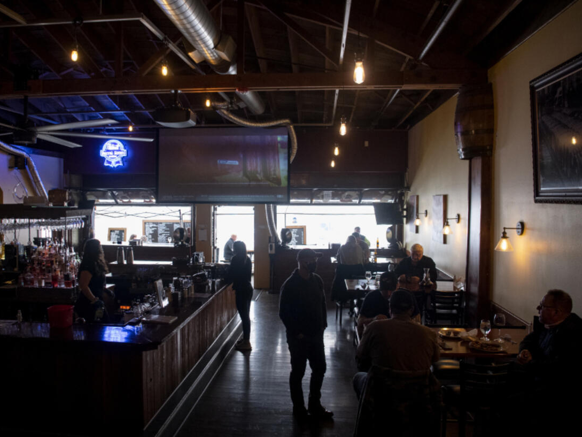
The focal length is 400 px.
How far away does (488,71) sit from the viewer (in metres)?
5.40

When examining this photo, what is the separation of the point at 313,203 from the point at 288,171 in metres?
3.02

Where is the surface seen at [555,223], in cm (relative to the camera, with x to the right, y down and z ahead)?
(251, 5, 390)

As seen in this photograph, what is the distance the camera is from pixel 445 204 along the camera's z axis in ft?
24.2

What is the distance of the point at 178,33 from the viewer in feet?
23.1

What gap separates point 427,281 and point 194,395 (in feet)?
11.5

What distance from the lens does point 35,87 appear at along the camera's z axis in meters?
5.92

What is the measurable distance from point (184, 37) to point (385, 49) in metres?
3.20

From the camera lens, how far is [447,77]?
5.27m

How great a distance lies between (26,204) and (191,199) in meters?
3.41

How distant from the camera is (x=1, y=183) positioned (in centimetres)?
955

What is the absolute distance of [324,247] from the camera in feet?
34.8

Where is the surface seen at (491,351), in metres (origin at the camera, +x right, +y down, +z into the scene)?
(1.77, 1.17, 3.62)

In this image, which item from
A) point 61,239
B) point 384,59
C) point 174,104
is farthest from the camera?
point 61,239

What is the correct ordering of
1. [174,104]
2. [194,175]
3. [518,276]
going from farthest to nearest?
1. [194,175]
2. [174,104]
3. [518,276]

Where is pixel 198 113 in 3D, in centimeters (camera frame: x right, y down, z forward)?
(-240, -273, 1037)

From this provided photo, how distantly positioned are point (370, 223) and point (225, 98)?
6.63 metres

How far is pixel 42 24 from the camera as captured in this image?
16.6 ft

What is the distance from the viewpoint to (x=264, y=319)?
7801 millimetres

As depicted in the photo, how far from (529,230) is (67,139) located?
1137 cm

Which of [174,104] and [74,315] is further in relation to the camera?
[174,104]

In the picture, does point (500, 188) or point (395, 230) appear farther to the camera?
point (395, 230)

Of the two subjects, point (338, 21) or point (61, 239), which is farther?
point (61, 239)
